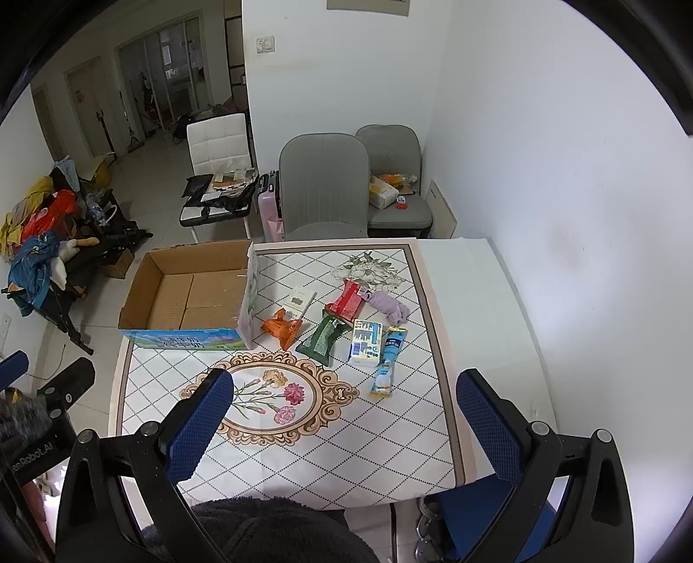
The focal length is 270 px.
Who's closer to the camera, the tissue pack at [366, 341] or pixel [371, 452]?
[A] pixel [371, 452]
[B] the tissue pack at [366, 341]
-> [A] pixel [371, 452]
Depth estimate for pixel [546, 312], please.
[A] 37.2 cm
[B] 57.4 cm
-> [B] 57.4 cm
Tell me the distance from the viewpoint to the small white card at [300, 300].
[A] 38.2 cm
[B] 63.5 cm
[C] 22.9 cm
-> [B] 63.5 cm
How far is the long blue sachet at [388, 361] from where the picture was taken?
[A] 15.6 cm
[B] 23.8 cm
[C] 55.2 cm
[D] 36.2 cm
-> [C] 55.2 cm
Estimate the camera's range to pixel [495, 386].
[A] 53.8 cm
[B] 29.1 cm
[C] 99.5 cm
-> [A] 53.8 cm
